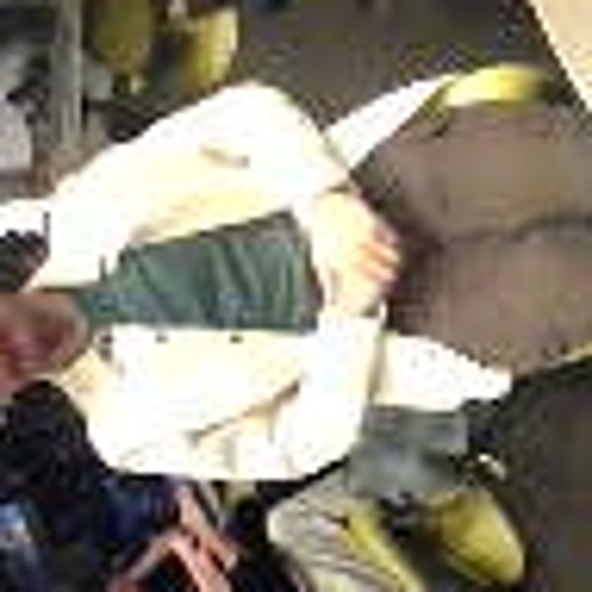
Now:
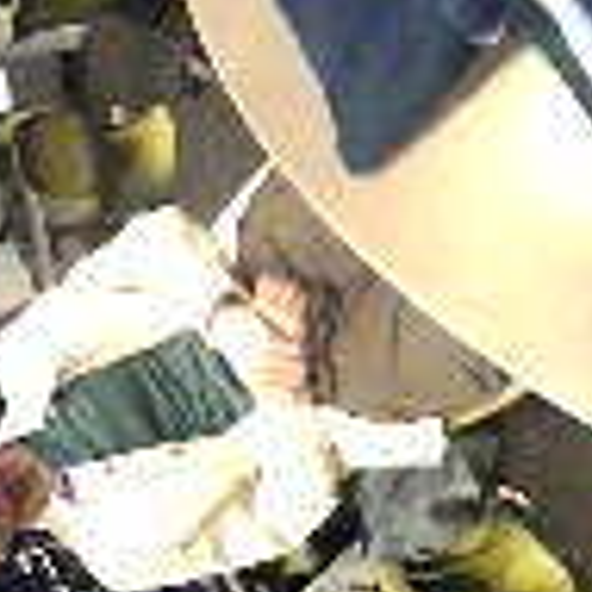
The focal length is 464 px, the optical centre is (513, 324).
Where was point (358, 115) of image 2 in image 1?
out of view
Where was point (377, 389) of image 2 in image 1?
[453, 331]
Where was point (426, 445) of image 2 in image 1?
[485, 388]
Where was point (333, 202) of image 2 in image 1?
out of view
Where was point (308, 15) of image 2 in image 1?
out of view
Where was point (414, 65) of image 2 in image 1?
out of view
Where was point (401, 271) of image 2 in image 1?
out of view
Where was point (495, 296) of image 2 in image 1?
out of view
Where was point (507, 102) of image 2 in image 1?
out of view
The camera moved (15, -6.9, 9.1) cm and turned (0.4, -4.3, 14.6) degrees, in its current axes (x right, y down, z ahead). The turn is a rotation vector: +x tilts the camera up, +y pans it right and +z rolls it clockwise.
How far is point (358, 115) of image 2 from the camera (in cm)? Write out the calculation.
In image 1: out of view, so can't triangulate
Estimated depth ≈ 13.9 cm
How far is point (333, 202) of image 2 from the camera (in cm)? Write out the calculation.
In image 1: out of view, so can't triangulate
Estimated depth ≈ 17.6 cm
